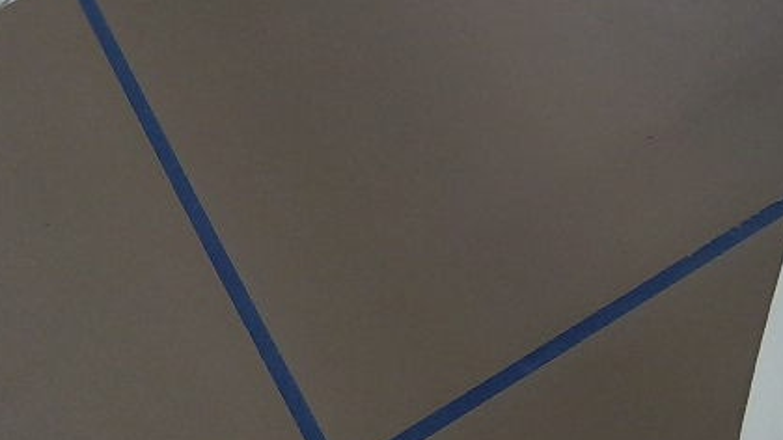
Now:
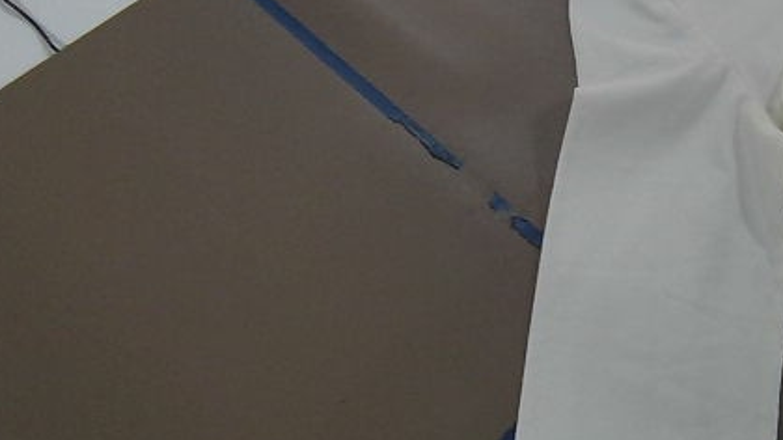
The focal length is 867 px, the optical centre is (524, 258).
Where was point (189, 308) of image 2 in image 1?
[521, 37]
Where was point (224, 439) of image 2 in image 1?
[543, 149]
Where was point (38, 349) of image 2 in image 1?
[390, 48]
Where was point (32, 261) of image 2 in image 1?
out of view
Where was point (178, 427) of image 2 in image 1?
[504, 133]
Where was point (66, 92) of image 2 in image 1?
out of view
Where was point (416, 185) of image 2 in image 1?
out of view
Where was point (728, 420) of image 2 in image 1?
out of view
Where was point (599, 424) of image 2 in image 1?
out of view
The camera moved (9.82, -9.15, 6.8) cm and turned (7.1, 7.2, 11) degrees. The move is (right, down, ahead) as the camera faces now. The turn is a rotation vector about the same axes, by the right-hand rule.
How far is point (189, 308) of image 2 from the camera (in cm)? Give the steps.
Match in image 1: (521, 37)
Lens distortion: small
With the camera's turn undone = (521, 37) rotated by (-7.1, -7.2, -11) degrees = (382, 161)
Parallax in x = 382 - 189 = 193 px
Pixels from centre = 382 - 524 = -142 px
Depth = (focal length · move right - pixels from centre · move ahead) / parallax = (867 · 9.82 - (-142) · 6.8) / 193 = (8513.94 - (-965.6)) / 193 = 9479.54 / 193 = 49.1 cm
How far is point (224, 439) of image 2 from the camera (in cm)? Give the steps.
Match in image 1: (543, 149)
Lens distortion: small
With the camera's turn undone = (543, 149) rotated by (-7.1, -7.2, -11) degrees = (424, 265)
Parallax in x = 424 - 224 = 200 px
Pixels from centre = 424 - 524 = -100 px
Depth = (focal length · move right - pixels from centre · move ahead) / parallax = (867 · 9.82 - (-100) · 6.8) / 200 = (8513.94 - (-680)) / 200 = 9193.94 / 200 = 46.0 cm
